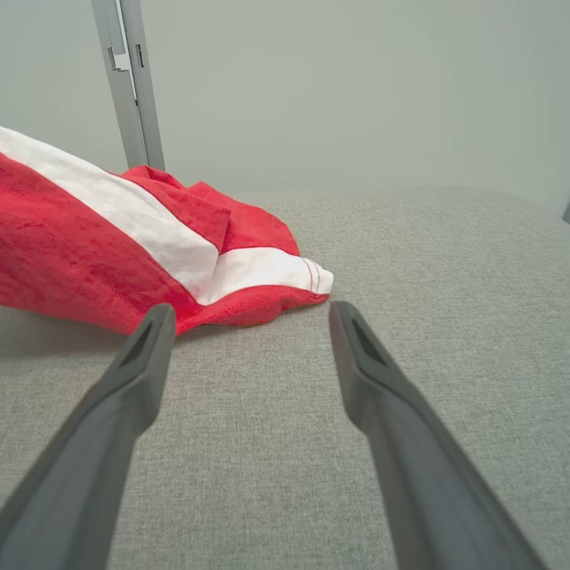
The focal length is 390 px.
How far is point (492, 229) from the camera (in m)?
0.355
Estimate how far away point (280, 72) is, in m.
0.658
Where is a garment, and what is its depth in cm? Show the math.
Pixel: (66, 240)
Edges: (64, 318), (105, 171)
Span in pixels = √((105 − 64)² + (318 − 171)²) = 153 px
Real span ≈ 8.2 cm
Depth = focal length × real span / span in pixels = 390 × 8.2 / 153 = 20.9 cm
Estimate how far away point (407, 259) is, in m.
0.309
